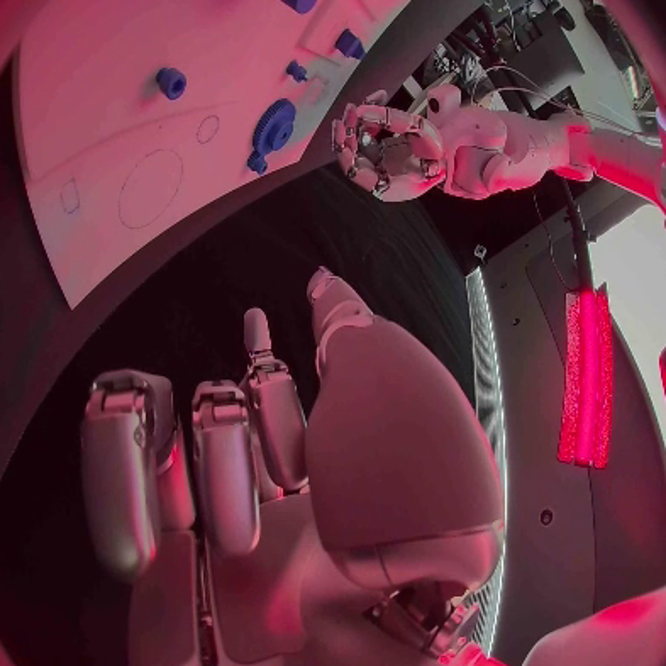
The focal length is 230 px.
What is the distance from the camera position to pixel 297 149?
1.138 ft

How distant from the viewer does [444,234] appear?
2.586m

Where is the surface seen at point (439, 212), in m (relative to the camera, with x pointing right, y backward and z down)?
(1.295, -2.498, -1.185)

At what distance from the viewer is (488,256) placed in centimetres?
251.8

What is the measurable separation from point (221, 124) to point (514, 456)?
65.74 inches

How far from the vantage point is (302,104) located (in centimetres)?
24.5

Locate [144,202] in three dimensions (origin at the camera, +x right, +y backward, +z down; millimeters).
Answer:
(-151, -138, -90)

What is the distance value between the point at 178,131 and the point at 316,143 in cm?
35.5

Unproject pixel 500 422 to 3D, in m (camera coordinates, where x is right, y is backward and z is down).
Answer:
(1.141, -1.257, 0.457)

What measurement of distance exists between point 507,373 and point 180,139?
198.5 cm

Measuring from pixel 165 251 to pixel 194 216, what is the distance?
0.050 meters

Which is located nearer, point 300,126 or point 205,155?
point 205,155

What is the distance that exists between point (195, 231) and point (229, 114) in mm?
153

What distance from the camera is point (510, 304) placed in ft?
5.969

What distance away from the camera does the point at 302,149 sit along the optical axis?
0.362m

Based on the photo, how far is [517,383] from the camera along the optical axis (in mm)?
1324

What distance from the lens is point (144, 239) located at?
166mm

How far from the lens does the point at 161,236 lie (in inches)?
8.12

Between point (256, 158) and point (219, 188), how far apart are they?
0.054 m

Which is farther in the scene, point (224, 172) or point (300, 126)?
point (300, 126)
